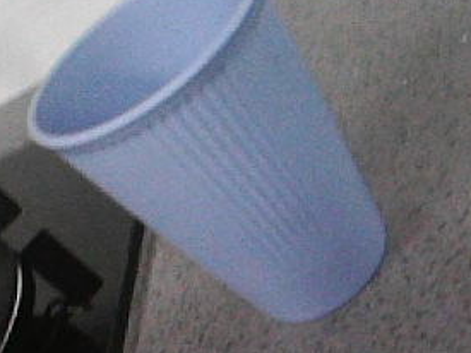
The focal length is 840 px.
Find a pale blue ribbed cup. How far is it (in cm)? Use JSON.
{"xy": [187, 105], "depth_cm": 21.9}
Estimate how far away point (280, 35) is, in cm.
23.9
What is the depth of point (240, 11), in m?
0.22
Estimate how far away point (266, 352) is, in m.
0.29
